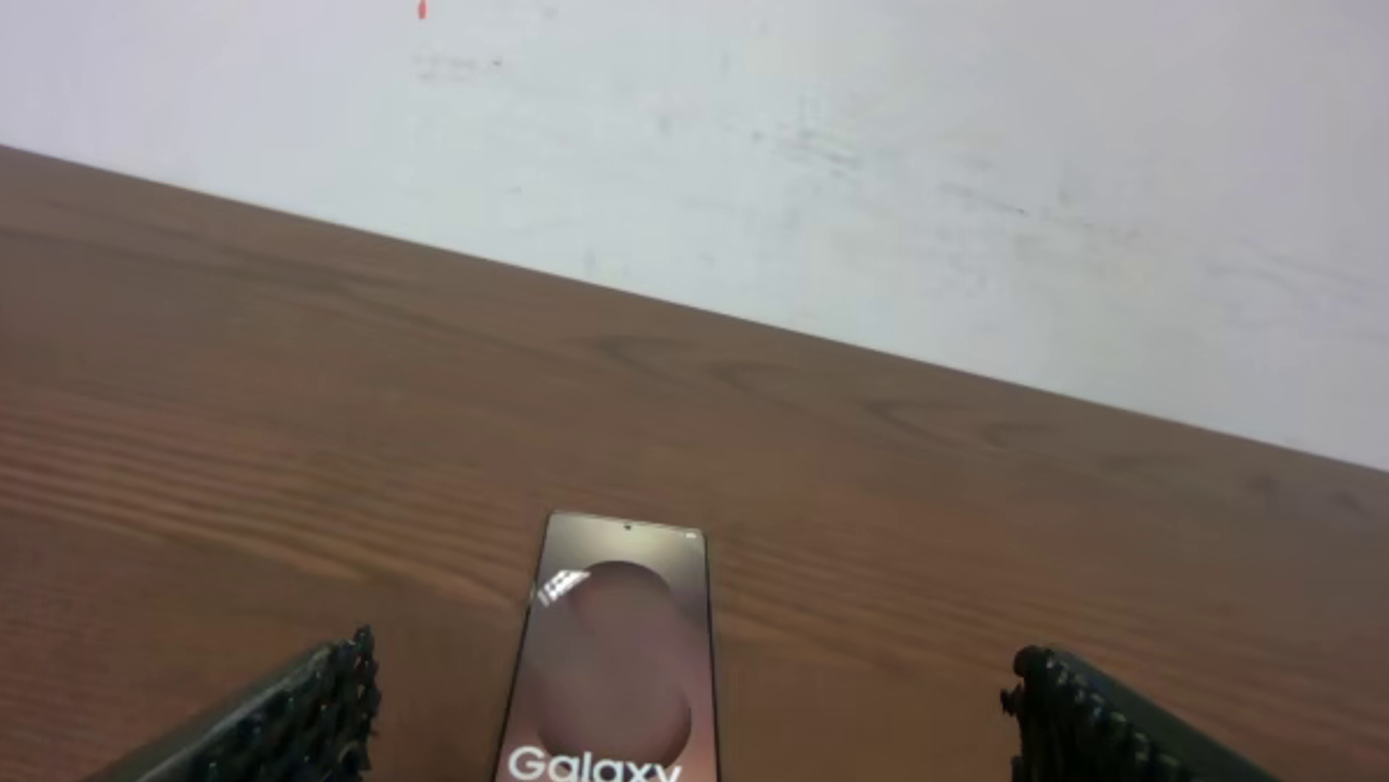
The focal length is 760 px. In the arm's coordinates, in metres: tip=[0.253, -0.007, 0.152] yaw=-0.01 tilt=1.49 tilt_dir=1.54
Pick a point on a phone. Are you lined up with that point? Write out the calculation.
Phone: at (615, 676)
Going straight down, the gripper lands: below the picture
Offset right in the picture ~ 0.003 m
Offset up in the picture ~ 0.137 m
Picture right, in the arm's axes = (cos(yaw), sin(yaw)) = (cos(-0.01), sin(-0.01)) = (1.000, -0.010)
Picture up, in the arm's axes = (-sin(yaw), cos(yaw)) = (0.010, 1.000)
Move = offset right * picture right + offset up * picture up = 0.003 * (1.000, -0.010) + 0.137 * (0.010, 1.000) = (0.004, 0.137) m
Target = tip + move = (0.253, -0.007) + (0.004, 0.137) = (0.257, 0.130) m
Length of the move = sqrt(0.004**2 + 0.137**2) = 0.137 m
Lined up (within 0.02 m)? 0.137 >= 0.02, so no
